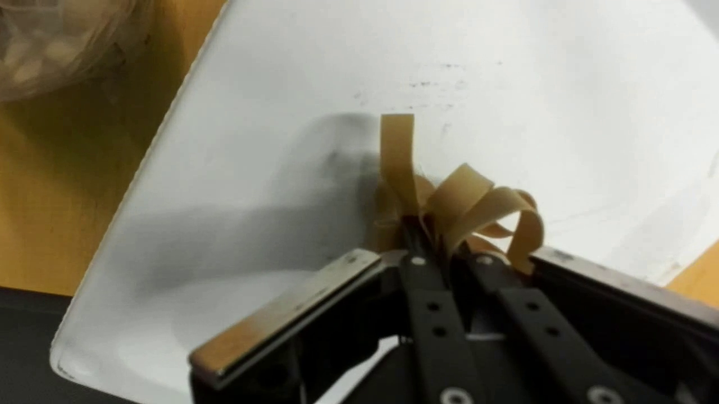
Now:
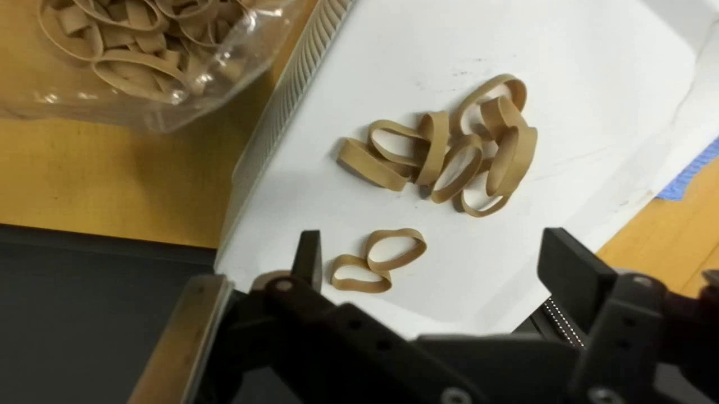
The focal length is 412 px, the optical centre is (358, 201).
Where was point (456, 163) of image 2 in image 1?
hidden
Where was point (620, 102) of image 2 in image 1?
[641, 144]
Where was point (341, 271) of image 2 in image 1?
hidden
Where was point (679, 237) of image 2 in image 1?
hidden
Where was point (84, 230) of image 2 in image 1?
out of view
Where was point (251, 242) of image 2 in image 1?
[104, 315]
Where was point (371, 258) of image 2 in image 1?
hidden
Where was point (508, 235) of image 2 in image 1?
hidden
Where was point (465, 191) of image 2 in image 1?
hidden
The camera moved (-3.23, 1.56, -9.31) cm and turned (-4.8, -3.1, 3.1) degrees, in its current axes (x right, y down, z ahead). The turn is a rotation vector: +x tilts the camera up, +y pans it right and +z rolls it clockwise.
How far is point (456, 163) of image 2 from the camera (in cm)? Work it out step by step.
In image 1: hidden, so can't triangulate
Depth by eye ≈ 28.9 cm
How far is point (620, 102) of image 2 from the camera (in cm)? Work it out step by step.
In image 1: (641, 144)
Lens distortion: small
Corrected for the turn = (641, 144) rotated by (4.8, 3.1, -3.1) degrees = (676, 88)
Disparity in x = 676 - 620 = 56 px
Pixels from centre = 676 - 358 = 318 px
Depth = (focal length × move right - pixels from centre × move ahead) / disparity = (412 × (-3.23) - 318 × (-9.31)) / 56 = (-1330.76 - (-2960.58)) / 56 = 1629.82 / 56 = 29.1 cm
